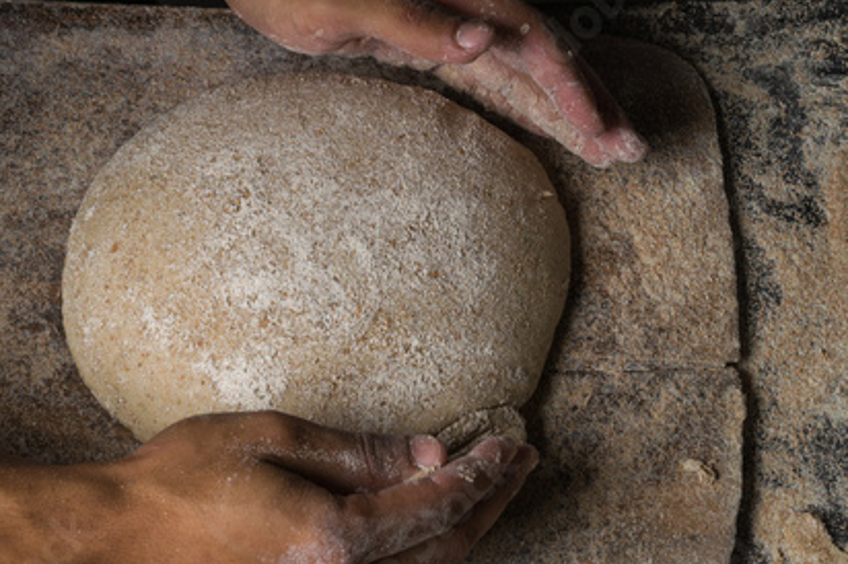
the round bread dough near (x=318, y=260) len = 19 centimetres
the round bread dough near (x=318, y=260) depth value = 56 centimetres
